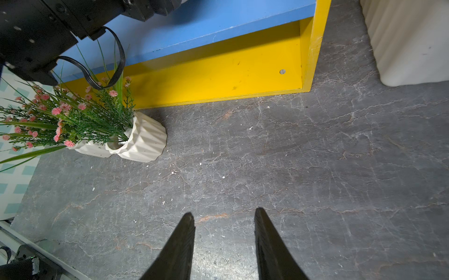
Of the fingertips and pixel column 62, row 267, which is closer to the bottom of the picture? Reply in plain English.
Pixel column 62, row 267 is nearer the bottom of the picture than the fingertips.
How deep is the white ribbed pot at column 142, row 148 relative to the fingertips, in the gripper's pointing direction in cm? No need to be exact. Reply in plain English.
The approach-axis offset between the TCP and the white ribbed pot at column 142, row 148 is 19 cm.
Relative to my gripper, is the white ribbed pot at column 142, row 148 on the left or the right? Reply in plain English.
In the photo, the white ribbed pot at column 142, row 148 is found to the left of the gripper.
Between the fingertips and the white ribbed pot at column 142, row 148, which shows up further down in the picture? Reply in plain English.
The fingertips are further down in the picture.
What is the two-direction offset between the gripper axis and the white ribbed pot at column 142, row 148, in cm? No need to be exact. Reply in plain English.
The in-plane displacement from the gripper axis to the white ribbed pot at column 142, row 148 amounts to 15 cm left and 7 cm down.
